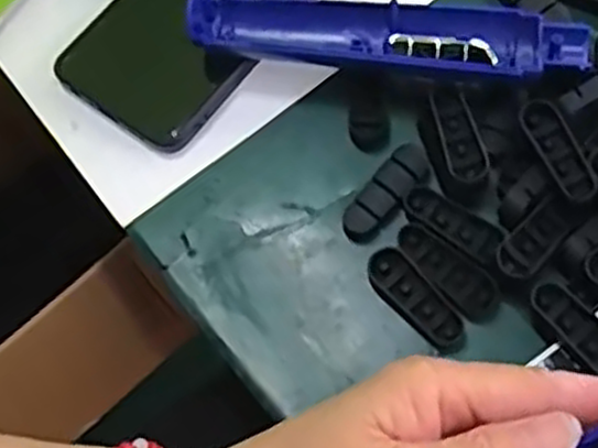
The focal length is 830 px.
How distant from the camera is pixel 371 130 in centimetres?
36.5

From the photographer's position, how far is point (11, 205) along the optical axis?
3.620ft

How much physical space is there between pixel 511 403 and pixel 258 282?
0.138m

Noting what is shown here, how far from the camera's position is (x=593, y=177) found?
0.325 metres

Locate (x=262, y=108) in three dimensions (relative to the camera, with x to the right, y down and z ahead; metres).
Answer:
(-0.017, -0.054, 0.382)

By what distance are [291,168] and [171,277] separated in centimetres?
7.1

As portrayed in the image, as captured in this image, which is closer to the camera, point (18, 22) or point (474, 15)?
point (474, 15)

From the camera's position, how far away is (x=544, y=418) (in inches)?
9.63

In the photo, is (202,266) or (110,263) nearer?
(202,266)

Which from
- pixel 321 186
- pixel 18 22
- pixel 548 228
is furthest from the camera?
pixel 18 22

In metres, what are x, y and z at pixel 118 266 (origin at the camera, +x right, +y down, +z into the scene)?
(-0.186, 0.044, 0.879)

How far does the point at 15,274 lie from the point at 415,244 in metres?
0.915

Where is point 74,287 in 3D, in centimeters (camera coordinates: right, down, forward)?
(-22.6, 6.4, 86.5)

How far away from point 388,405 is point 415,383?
11 millimetres

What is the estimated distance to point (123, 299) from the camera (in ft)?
2.933

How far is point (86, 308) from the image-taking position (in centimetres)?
87.8

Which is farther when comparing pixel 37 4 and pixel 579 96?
pixel 37 4

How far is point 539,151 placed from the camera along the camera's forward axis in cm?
33.7

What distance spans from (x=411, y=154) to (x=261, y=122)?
72mm

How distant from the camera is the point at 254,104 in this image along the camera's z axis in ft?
1.257

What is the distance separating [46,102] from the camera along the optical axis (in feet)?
1.291

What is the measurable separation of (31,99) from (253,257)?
13.3 centimetres

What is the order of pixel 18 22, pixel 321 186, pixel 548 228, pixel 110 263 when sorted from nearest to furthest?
pixel 548 228 < pixel 321 186 < pixel 18 22 < pixel 110 263
